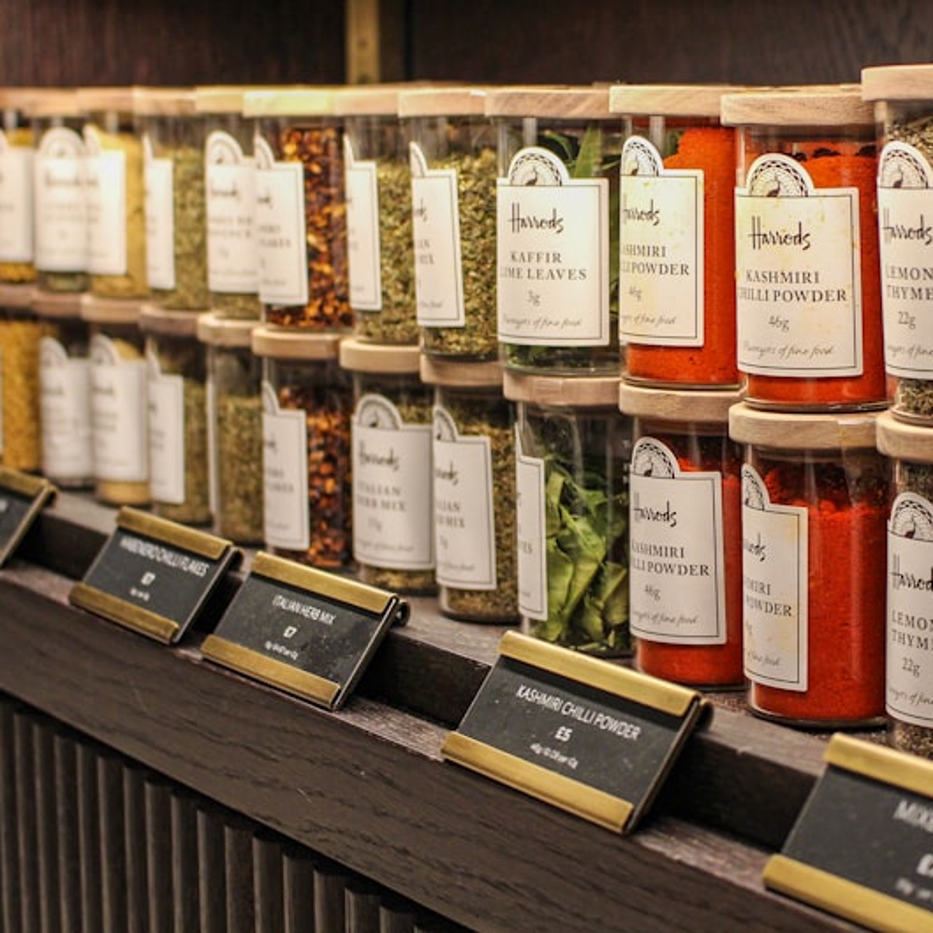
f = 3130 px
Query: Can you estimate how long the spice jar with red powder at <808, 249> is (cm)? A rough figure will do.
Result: 11
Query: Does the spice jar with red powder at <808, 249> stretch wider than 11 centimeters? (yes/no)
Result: No.
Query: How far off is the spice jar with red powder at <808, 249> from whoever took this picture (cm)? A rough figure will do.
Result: 108
